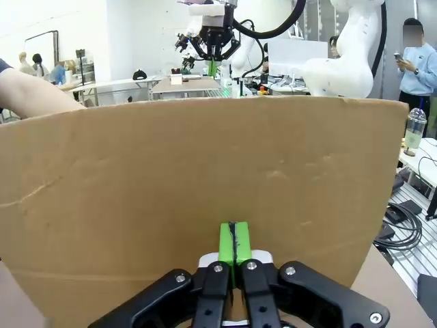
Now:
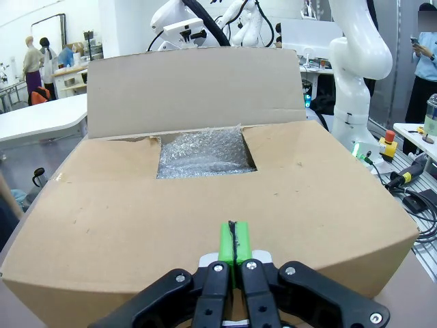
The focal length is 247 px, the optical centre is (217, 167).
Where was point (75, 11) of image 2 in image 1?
[68, 29]
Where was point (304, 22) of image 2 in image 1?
[291, 41]
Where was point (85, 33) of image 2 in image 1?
[77, 51]
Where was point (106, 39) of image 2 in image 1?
[97, 59]
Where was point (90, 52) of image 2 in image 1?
[82, 71]
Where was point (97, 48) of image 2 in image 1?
[88, 67]
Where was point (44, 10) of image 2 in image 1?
[37, 26]
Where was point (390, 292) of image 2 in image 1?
[360, 292]
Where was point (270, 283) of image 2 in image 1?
on the gripper
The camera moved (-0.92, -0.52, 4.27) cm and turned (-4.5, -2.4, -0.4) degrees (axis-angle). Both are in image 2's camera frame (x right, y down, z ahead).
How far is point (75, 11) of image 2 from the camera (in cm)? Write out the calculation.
Same point in image 1: (68, 29)
Lens distortion: too large to triangulate
Depth by eye ≈ 358.7 cm
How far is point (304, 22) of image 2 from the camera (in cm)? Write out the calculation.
Same point in image 1: (291, 41)
Lens distortion: too large to triangulate
Depth by eye ≈ 190.0 cm
